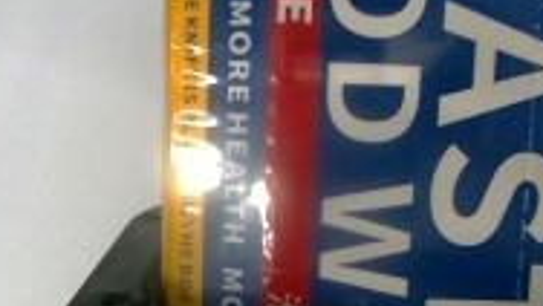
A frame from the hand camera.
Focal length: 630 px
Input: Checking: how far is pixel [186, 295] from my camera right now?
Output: 6.4 cm
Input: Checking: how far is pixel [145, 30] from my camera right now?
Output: 25.1 cm
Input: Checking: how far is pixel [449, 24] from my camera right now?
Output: 6.1 cm
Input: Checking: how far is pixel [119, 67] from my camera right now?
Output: 25.0 cm
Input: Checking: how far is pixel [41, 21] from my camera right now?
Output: 25.5 cm
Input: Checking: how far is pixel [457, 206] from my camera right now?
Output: 6.2 cm
